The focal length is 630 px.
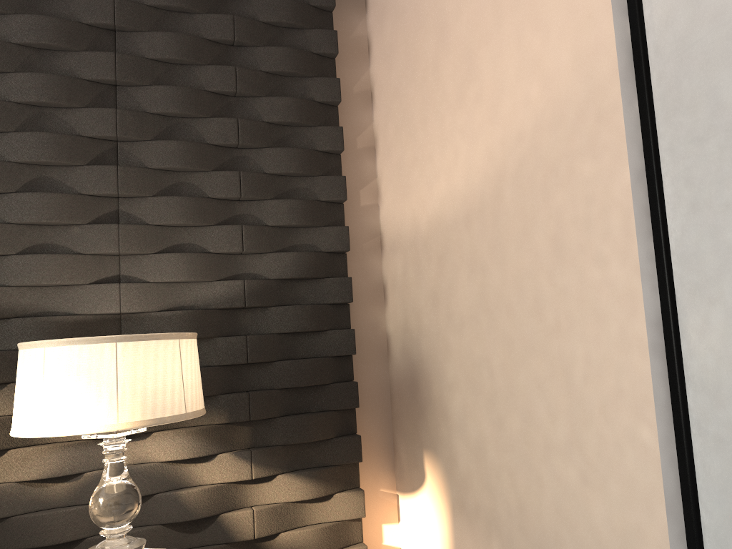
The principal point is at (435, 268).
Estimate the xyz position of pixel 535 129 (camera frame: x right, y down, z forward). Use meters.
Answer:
(0.25, -0.34, 1.53)

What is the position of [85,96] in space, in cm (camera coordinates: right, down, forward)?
(-118, -58, 213)

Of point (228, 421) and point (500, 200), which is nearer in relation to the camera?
point (500, 200)

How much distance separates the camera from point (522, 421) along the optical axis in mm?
1619

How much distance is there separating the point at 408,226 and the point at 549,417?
1015mm

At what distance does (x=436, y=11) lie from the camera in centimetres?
204

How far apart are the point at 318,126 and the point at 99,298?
999mm

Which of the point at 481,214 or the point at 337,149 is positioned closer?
the point at 481,214

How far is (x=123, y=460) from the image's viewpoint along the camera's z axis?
1.67 m

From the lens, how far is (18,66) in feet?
6.74

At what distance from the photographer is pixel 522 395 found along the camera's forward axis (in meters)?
1.62

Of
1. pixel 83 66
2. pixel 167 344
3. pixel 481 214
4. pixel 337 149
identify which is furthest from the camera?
pixel 337 149

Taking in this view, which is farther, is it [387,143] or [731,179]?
[387,143]

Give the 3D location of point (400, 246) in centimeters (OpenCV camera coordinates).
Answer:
(-13, -8, 238)

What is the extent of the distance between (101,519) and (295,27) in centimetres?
184

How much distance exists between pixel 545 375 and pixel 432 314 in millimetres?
671

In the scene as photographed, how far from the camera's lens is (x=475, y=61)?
71.1 inches

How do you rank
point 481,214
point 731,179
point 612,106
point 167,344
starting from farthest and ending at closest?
point 481,214 > point 167,344 > point 612,106 > point 731,179

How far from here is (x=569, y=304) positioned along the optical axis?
56.2 inches

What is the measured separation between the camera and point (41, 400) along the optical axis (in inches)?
58.6

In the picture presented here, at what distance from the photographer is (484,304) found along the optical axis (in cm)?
179

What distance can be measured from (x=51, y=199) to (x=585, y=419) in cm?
178

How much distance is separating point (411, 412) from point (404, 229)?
0.67 m
